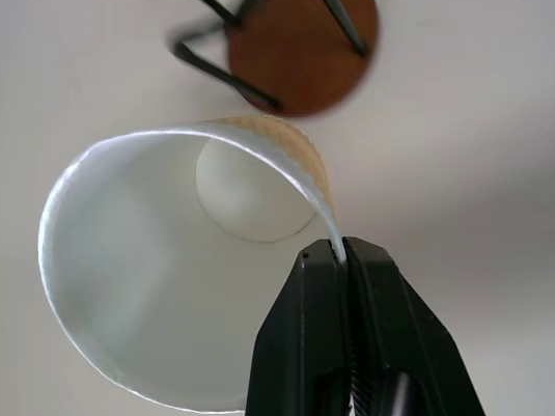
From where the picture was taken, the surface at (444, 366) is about 0.060 m away.
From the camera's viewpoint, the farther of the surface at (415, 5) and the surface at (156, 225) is the surface at (415, 5).
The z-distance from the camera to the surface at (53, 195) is 0.089 m.
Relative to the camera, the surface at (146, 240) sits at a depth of 0.133 m.
